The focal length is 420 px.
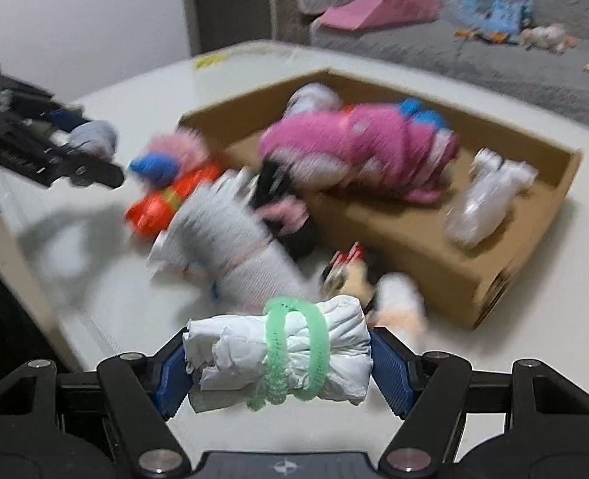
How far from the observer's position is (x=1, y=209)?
1.237 ft

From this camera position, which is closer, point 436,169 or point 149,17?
point 436,169

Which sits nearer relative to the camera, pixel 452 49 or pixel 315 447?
pixel 315 447

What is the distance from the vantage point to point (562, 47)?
42.49 inches

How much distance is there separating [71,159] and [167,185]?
0.087 metres

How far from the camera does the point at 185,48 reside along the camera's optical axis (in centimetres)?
173.2

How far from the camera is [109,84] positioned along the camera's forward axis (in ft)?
5.110

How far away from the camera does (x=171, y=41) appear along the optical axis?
5.469ft

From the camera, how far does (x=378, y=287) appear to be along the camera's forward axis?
0.795 ft

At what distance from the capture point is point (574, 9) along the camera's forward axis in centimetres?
115.1

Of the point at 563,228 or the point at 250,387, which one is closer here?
the point at 250,387

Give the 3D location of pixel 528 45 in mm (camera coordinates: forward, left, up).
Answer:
(1132, -775, 638)

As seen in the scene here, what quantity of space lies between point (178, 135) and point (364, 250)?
188 mm

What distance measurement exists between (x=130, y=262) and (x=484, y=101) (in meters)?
0.518

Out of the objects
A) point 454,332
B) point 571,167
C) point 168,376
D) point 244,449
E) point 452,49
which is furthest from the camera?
point 452,49

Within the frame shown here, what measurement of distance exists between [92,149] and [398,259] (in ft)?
0.716

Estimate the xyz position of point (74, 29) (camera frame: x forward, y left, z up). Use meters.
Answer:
(1.335, 0.850, 0.822)

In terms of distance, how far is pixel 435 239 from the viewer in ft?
1.000

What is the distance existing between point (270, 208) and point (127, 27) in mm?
1638

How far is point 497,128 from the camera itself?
36.4cm

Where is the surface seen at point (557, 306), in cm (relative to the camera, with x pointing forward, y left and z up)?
(24.9, -18.2, -4.6)

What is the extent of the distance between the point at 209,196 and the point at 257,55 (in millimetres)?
629

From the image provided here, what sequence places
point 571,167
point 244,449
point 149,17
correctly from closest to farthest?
point 244,449 → point 571,167 → point 149,17
